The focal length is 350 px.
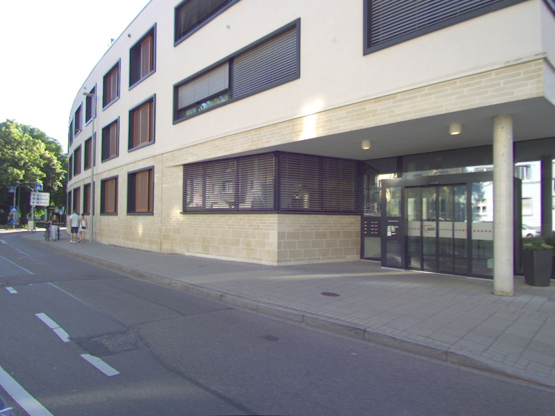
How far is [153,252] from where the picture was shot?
13.8 metres

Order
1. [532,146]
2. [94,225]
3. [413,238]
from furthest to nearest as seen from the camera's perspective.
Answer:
[94,225]
[413,238]
[532,146]

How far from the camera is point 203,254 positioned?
39.0ft

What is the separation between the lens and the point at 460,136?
7.38 metres

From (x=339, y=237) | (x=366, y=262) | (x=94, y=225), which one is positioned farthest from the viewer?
(x=94, y=225)

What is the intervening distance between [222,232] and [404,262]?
5.61m

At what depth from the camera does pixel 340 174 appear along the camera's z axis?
454 inches

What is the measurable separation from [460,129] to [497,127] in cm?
61

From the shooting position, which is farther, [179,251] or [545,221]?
[179,251]

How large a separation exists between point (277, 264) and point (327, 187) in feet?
9.72

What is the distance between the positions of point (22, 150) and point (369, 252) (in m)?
55.1

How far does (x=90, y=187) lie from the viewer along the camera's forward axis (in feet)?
65.2

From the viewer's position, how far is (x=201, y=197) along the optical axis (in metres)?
12.2

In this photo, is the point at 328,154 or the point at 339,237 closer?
the point at 328,154

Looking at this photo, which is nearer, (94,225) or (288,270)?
(288,270)

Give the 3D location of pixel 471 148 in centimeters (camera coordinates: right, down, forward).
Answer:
(456, -138, 855)

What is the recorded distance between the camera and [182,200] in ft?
42.2

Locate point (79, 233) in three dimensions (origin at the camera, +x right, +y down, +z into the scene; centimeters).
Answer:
(-1155, 143, 1941)

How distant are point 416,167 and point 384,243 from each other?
2.52 m

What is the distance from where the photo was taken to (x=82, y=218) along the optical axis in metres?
22.7

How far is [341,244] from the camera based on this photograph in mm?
11395

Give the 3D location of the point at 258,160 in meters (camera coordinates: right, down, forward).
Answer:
(-0.55, -1.32, 9.92)

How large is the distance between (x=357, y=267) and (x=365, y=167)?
318 cm
